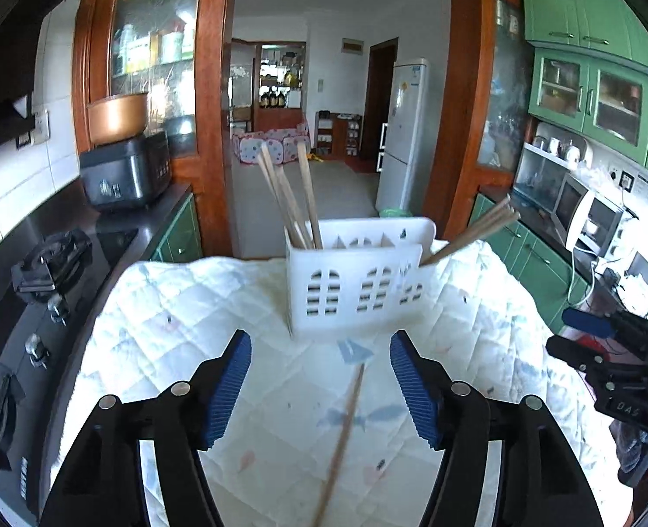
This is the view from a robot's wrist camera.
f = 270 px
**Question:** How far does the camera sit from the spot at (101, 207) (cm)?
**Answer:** 64.0 centimeters

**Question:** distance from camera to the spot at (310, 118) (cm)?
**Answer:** 395.2 centimeters

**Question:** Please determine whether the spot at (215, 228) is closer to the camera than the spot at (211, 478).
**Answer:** no

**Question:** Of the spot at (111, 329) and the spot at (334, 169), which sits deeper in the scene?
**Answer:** the spot at (334, 169)

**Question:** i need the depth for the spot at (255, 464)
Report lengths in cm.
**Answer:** 20.8 centimeters

